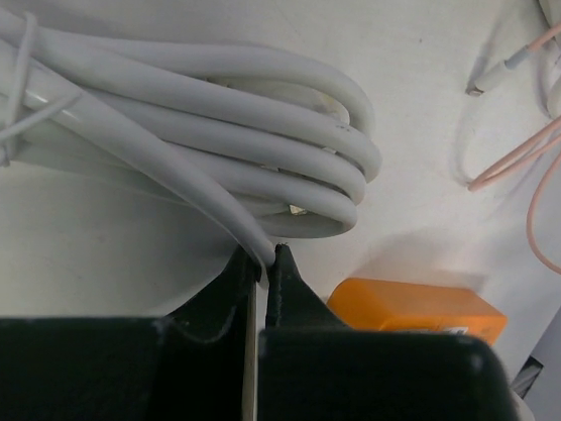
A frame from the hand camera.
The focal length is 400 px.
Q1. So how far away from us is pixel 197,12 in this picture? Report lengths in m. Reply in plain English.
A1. Estimated at 0.101 metres.

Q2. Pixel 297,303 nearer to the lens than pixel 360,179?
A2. yes

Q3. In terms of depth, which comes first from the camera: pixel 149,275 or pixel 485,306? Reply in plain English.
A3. Pixel 149,275.

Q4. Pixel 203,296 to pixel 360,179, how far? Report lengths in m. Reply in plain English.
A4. Looks like 0.057 metres.

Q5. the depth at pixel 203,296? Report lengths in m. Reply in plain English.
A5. It's roughly 0.093 metres from the lens.

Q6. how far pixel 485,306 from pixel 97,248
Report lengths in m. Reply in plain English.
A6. Close to 0.235 metres.

